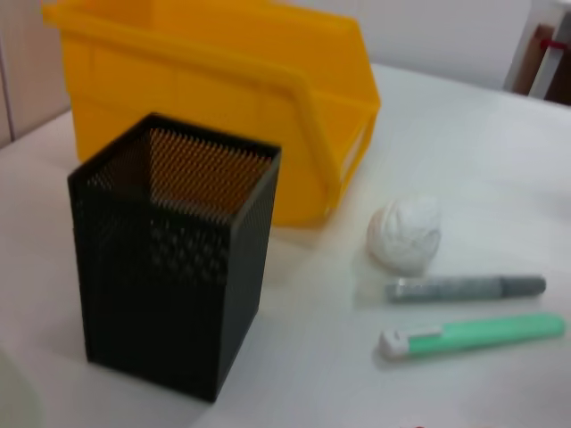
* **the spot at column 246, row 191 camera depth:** 28.2 cm
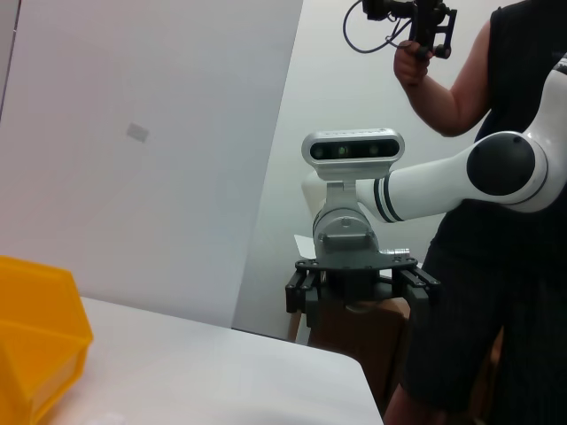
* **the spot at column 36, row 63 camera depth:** 79.1 cm
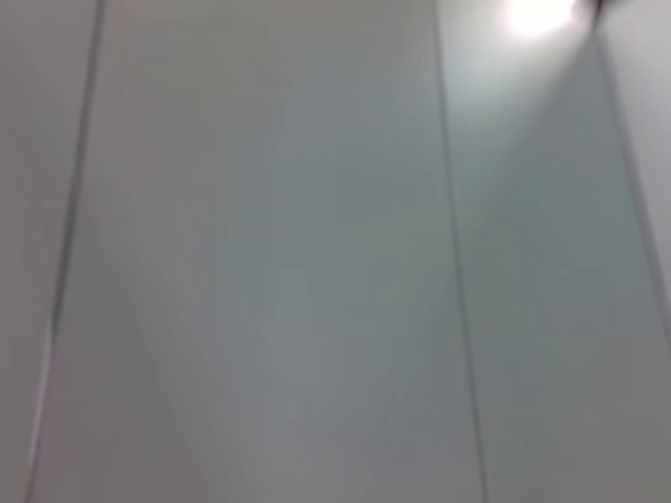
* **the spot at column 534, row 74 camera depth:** 78.7 cm
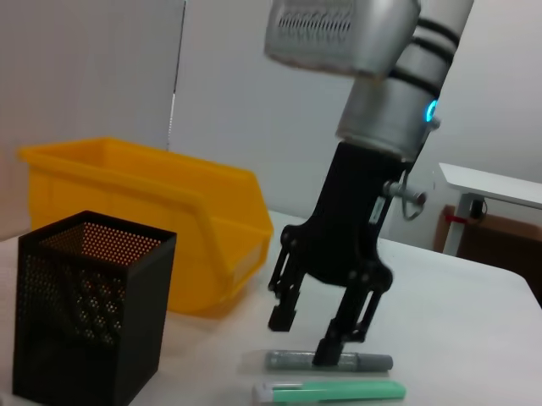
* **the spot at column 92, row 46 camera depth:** 63.5 cm
